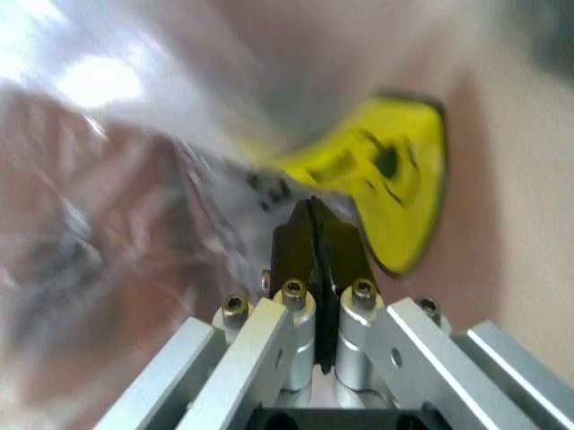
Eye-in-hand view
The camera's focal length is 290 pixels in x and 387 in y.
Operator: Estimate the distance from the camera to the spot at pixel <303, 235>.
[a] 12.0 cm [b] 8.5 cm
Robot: a
